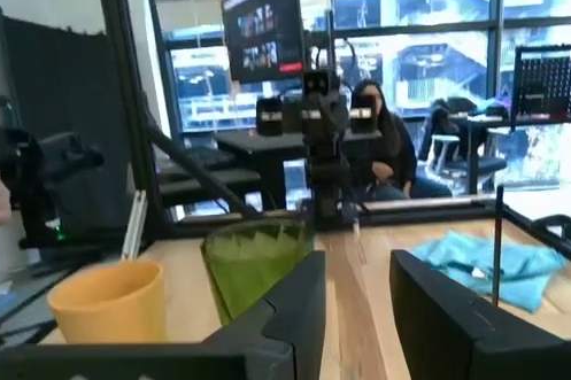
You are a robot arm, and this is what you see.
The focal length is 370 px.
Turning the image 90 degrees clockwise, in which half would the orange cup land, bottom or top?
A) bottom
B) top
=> B) top
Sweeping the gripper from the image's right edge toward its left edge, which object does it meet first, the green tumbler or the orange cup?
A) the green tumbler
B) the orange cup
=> A) the green tumbler
